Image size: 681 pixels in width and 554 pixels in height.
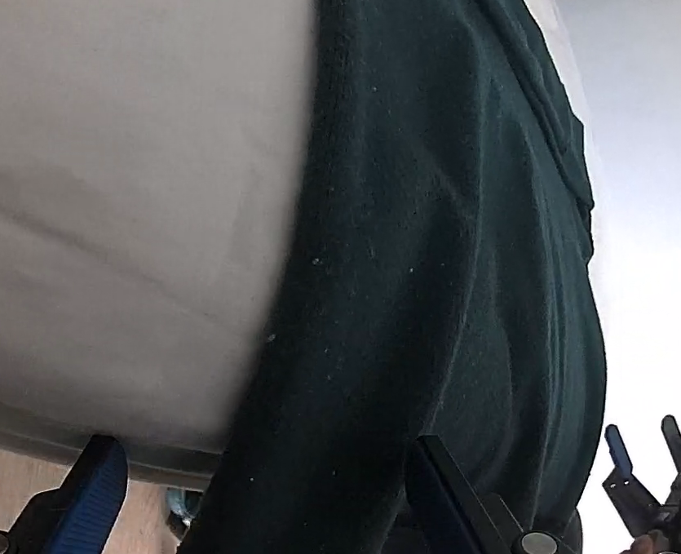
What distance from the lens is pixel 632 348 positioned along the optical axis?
4.915ft

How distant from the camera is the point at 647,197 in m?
1.534

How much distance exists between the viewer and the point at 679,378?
53.60 inches

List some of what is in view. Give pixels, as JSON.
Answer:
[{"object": "dark green sweater", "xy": [444, 194]}]

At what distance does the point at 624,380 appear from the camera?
149.5cm

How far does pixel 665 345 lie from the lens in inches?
55.82

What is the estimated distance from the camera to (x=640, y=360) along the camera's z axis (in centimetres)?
146.9

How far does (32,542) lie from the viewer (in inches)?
2.45
